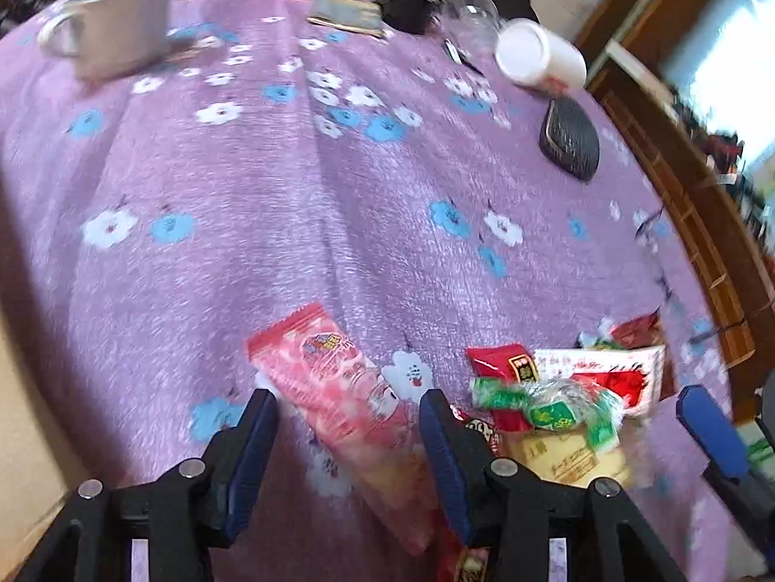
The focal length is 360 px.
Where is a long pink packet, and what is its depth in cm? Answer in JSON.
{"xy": [352, 414], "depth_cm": 12.4}
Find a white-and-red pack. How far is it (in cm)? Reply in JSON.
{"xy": [614, 372], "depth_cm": 13.6}
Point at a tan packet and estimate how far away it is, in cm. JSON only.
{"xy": [569, 453], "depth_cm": 11.7}
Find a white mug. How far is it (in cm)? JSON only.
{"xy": [111, 38], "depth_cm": 14.7}
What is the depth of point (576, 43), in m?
1.001
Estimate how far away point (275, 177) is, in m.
0.170
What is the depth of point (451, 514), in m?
0.074
